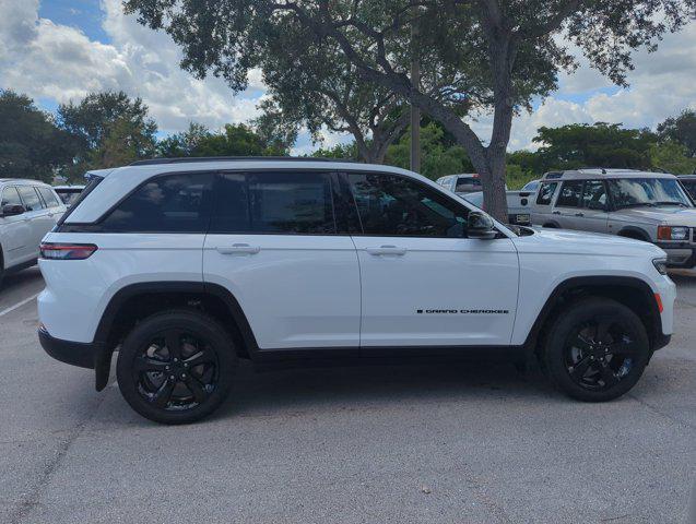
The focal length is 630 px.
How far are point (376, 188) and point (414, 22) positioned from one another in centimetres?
1130

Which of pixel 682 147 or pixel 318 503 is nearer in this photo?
pixel 318 503

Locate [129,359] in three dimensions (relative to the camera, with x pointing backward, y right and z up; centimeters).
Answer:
(-431, -150, -67)

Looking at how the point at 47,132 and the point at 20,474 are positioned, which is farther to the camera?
the point at 47,132

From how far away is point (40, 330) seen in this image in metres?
4.56

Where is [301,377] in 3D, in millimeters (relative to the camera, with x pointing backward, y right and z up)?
(-5609, -421, -1033)

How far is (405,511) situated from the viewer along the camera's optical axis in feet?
10.8

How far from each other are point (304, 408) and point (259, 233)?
4.62 feet

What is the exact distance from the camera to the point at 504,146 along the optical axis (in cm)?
1238

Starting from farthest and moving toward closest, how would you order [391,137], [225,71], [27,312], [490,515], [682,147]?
[682,147]
[391,137]
[225,71]
[27,312]
[490,515]

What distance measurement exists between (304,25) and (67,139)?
169 feet

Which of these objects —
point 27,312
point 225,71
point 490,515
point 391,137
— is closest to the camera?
point 490,515

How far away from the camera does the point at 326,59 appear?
17.1 metres

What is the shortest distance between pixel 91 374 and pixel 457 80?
2035cm

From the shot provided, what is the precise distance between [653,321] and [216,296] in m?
3.37

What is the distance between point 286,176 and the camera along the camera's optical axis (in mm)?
4633

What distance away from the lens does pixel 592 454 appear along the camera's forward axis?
12.9ft

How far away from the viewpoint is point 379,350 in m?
4.60

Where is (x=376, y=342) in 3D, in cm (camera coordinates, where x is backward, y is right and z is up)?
(-457, 21, -59)

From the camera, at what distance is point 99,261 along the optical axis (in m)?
4.27

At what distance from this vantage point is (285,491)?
351cm

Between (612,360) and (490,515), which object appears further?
(612,360)

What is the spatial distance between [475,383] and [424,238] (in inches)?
59.5
